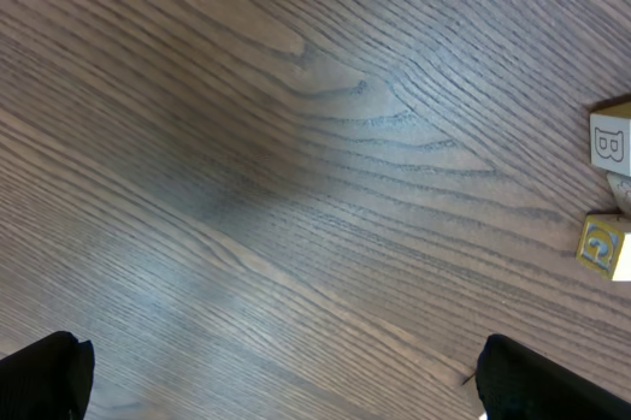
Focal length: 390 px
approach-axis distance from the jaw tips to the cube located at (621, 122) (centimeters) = 12.4
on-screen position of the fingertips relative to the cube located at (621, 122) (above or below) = below
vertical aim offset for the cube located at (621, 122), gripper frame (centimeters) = up: 3.0
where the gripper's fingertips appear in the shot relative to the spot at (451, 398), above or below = above
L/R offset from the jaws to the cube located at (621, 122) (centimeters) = right: 17.6
